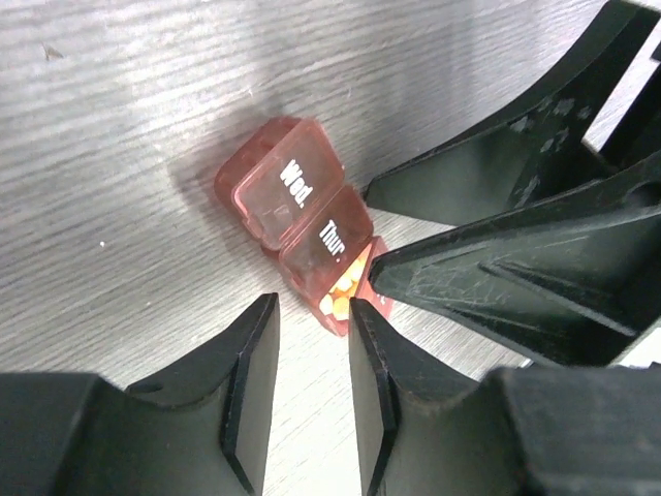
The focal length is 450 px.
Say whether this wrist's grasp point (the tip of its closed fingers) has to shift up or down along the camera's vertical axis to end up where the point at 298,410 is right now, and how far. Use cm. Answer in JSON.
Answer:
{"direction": "down", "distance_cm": 5.9}

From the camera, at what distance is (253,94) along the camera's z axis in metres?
0.149

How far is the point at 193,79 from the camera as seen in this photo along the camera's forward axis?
13.5cm

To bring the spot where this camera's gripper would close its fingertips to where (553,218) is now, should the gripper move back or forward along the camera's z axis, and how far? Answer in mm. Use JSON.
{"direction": "back", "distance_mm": 21}

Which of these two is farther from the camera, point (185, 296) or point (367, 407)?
point (185, 296)

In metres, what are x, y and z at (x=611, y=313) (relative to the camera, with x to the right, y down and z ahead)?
(0.087, 0.020, 0.139)

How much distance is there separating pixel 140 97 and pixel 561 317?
15.1 centimetres

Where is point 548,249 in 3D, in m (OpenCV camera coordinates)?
(0.066, 0.000, 0.136)

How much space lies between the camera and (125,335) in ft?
0.468

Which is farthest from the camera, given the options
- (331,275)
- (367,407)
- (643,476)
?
(331,275)

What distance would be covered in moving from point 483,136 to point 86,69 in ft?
0.459

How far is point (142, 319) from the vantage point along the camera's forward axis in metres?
0.145

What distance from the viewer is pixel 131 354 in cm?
14.6

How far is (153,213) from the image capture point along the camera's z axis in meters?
0.138

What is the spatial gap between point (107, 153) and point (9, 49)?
0.106 feet

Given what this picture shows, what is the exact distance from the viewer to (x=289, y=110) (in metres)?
0.161

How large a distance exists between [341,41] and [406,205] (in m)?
0.072

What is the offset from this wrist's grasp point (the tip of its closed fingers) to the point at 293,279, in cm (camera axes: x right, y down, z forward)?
(-0.6, -0.8, 0.8)

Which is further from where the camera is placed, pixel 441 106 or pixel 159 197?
pixel 441 106

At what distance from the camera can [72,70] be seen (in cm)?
11.3

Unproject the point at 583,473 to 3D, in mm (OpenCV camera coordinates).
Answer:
(17, 15, 30)

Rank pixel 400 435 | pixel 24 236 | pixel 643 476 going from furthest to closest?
pixel 24 236
pixel 400 435
pixel 643 476

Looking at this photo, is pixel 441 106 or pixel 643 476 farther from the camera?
pixel 441 106

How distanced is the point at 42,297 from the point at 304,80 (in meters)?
0.110

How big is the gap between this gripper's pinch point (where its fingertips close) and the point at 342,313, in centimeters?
2.9

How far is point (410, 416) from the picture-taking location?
5.4 centimetres

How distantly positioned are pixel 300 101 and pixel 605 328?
0.428 ft
